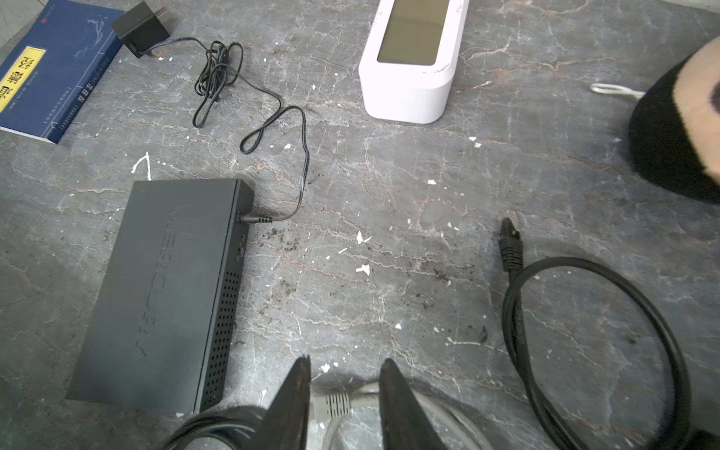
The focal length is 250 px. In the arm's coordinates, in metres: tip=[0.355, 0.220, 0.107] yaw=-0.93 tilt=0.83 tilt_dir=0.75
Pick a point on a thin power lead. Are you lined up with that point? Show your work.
Thin power lead: at (305, 171)
Spot straight below the gripper: (358, 348)
Offset right in the image ≈ -0.044 m
Offset up in the image ≈ 0.140 m
Image right, in the arm's axes = (cos(yaw), sin(yaw)) = (cos(-0.93), sin(-0.93)) = (0.598, -0.802)
Image up, in the arm's axes = (-sin(yaw), cos(yaw)) = (0.802, 0.598)
Move = offset right × image right + offset up × image up = -0.044 × (0.598, -0.802) + 0.140 × (0.802, 0.598) = (0.086, 0.119) m
New position = tip + move = (0.355, 0.220) + (0.086, 0.119) = (0.441, 0.339) m
Length of the move = √(0.086² + 0.119²) = 0.147 m
Lined up (within 0.02 m)? 0.147 ≥ 0.02, so no
